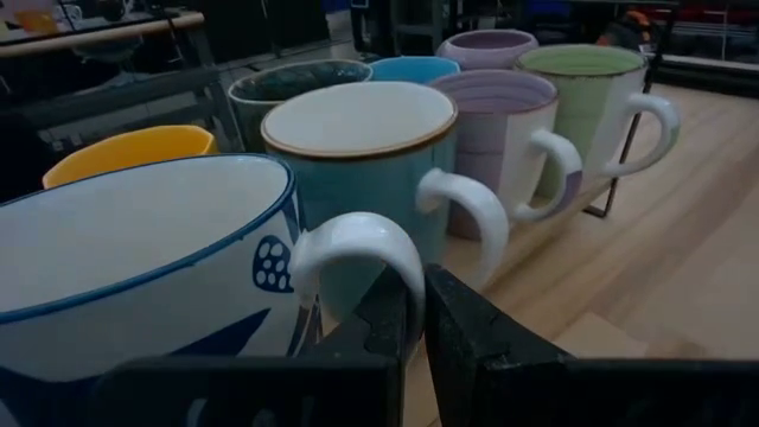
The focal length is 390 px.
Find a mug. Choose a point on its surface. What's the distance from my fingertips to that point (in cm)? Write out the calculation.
Where the fingertips would meet: at (417, 285), depth ≈ 11.0 cm
Mug: at (362, 135), depth ≈ 16.3 cm
Forward = object depth − fingertip depth = 16.3 − 11.0 = 5.3 cm
Right of the fingertips ≈ -1.8 cm
Down from the fingertips ≈ -5.4 cm
Distance = √(forward² + right² + down²) = √(5.3² + (-1.8)² + (-5.4)²) = 7.8 cm
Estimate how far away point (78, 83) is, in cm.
188.6
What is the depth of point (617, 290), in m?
0.293
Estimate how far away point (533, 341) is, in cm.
6.4
